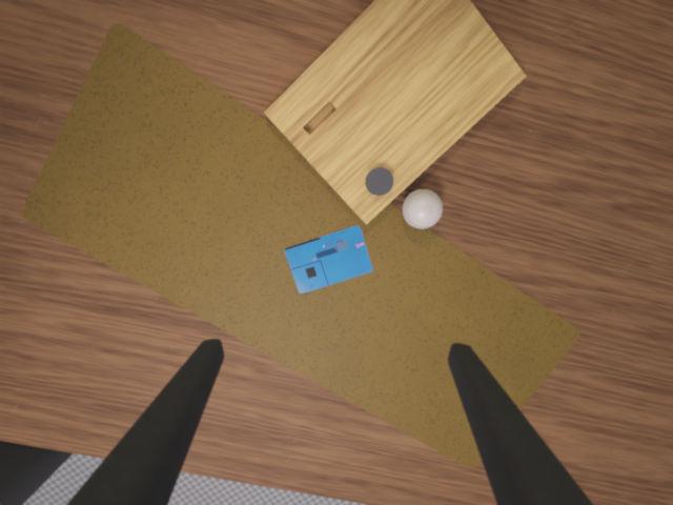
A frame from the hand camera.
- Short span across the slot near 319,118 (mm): 10
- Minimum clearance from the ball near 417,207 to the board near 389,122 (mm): 7
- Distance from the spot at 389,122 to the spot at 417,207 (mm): 89
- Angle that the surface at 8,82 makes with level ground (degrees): 0
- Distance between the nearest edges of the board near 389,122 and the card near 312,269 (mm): 6
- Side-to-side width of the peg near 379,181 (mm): 27
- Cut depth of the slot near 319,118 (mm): 10
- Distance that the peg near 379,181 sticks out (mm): 8
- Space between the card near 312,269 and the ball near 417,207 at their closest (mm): 47
